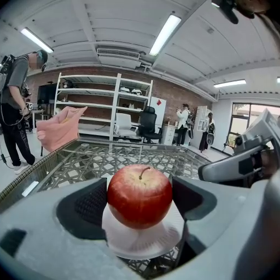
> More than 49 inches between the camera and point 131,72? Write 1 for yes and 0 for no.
1
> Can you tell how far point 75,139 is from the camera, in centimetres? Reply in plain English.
The camera sees point 75,139 at a depth of 32.1 centimetres.
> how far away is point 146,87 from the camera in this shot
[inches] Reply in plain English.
The distance between the lens and point 146,87 is 98.0 inches.
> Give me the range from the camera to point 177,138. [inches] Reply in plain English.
Measured from the camera, point 177,138 is 129.3 inches away.
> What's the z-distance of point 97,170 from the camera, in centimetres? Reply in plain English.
Point 97,170 lies at roughly 20.4 centimetres from the camera.
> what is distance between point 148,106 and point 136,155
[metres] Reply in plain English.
A straight line from point 148,106 to point 136,155 would be 2.218 metres long.
